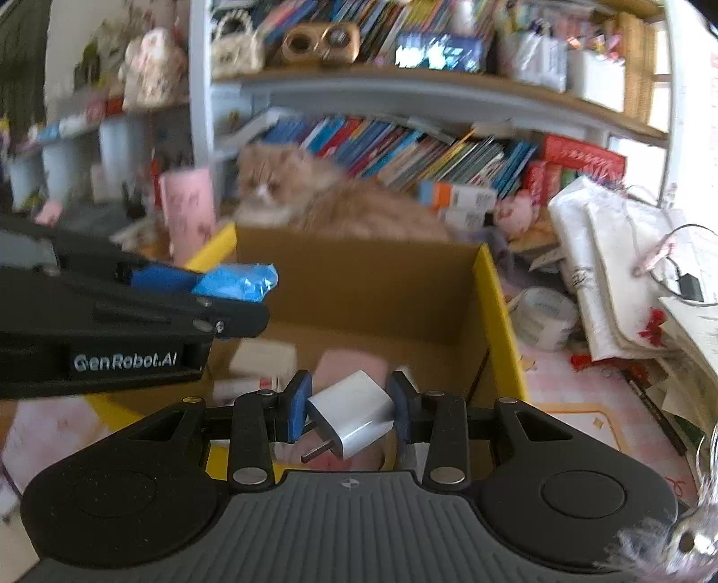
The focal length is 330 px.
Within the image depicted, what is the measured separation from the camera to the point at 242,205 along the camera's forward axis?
54.8 cm

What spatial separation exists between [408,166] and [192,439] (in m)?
0.630

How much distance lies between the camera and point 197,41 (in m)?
0.456

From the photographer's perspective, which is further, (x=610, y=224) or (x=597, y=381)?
(x=610, y=224)

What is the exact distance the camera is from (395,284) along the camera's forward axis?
30.7cm

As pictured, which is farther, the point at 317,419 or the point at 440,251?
the point at 440,251

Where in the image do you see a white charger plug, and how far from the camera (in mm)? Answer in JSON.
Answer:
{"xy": [355, 413], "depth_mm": 114}

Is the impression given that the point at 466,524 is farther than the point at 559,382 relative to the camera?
No

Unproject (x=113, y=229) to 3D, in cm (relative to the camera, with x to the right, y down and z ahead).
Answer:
(-50.5, -15.1, 58.2)

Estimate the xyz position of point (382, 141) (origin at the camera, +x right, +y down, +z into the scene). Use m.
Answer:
(0.065, -0.304, 0.592)

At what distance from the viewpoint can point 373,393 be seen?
12.2 centimetres

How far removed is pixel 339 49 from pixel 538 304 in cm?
51.9

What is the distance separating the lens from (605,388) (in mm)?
289

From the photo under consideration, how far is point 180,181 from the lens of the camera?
0.437 metres

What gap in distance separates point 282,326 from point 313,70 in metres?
0.438

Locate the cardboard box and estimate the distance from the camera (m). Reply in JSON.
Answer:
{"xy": [359, 278], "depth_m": 0.311}

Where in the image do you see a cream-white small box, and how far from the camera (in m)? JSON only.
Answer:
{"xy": [265, 359], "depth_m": 0.282}

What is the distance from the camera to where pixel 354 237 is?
0.289 m

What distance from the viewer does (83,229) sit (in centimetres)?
53.2

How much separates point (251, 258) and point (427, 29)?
53.5cm
